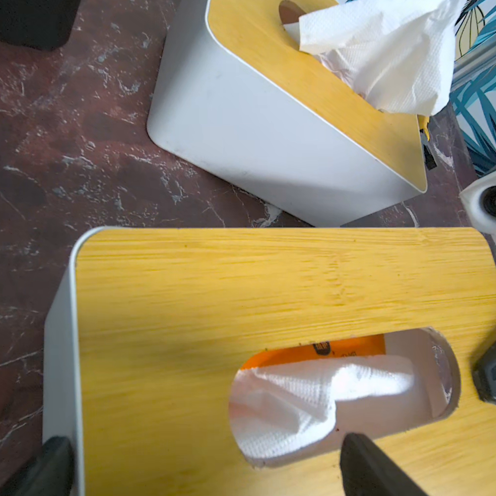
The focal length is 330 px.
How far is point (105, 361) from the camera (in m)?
0.100
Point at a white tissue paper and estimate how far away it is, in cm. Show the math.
Position in the image: (382, 41)
Edges: (287, 31), (453, 56)
Size in the image = sqrt((453 - 287)^2 + (56 - 31)^2) = 168 px
Physical size: about 10.2 cm
Distance from the camera = focal length * physical size / size in the image = 330 * 10.2 / 168 = 20.0 cm
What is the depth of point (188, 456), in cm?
10.1
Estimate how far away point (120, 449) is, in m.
0.095
